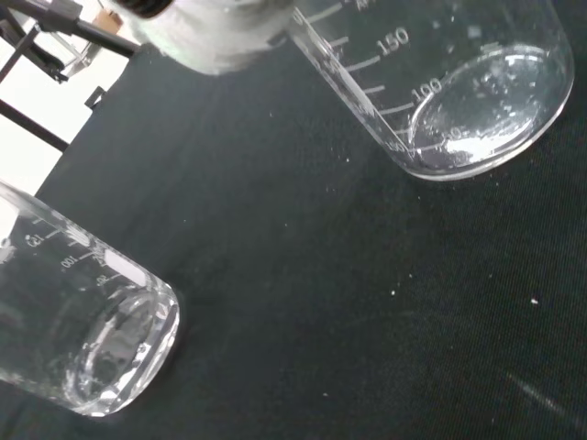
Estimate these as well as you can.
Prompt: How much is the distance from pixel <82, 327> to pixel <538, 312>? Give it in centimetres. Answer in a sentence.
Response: They're about 15.9 centimetres apart.

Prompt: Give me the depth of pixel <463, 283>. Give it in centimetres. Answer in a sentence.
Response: The depth is 15.9 centimetres.

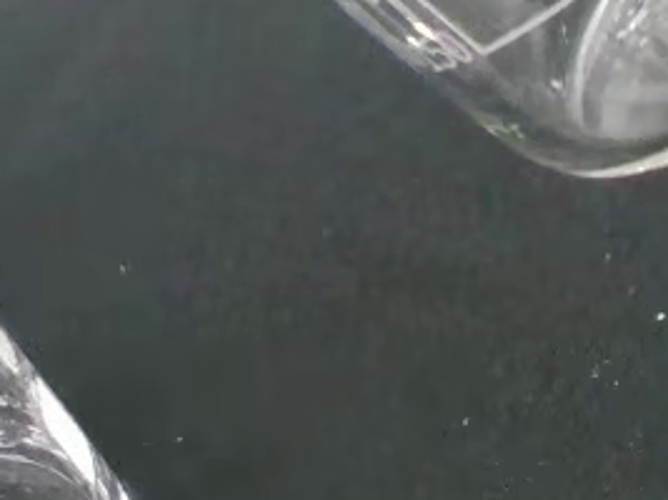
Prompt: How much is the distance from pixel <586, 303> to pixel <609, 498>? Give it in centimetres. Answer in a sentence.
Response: They're about 4.0 centimetres apart.

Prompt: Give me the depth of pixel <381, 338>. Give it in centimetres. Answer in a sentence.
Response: The depth is 27.6 centimetres.

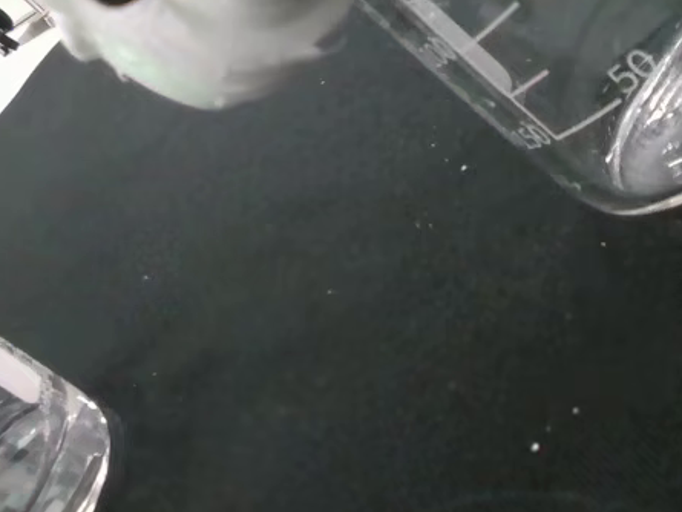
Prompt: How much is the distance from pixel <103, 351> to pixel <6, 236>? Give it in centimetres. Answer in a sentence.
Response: They're about 15.4 centimetres apart.

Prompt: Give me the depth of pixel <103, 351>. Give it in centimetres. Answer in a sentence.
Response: The depth is 24.7 centimetres.

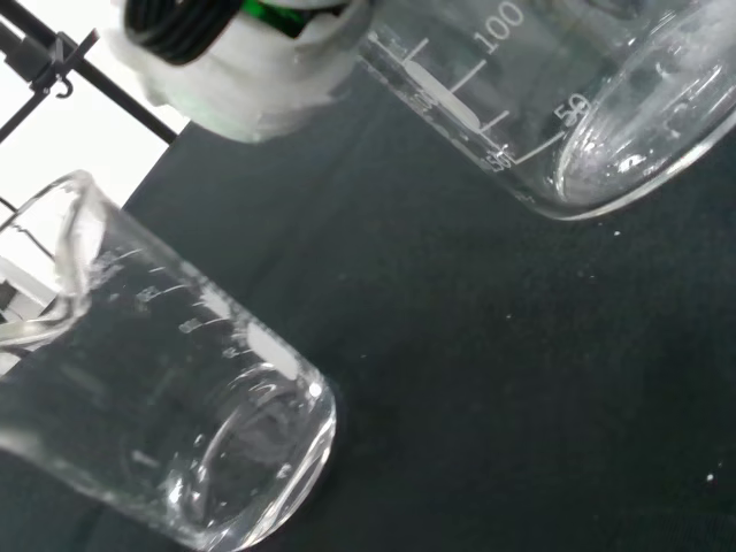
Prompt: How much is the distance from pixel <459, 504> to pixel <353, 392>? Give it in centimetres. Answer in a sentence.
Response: They're about 6.0 centimetres apart.

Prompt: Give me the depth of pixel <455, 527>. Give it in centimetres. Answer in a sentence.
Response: The depth is 16.5 centimetres.

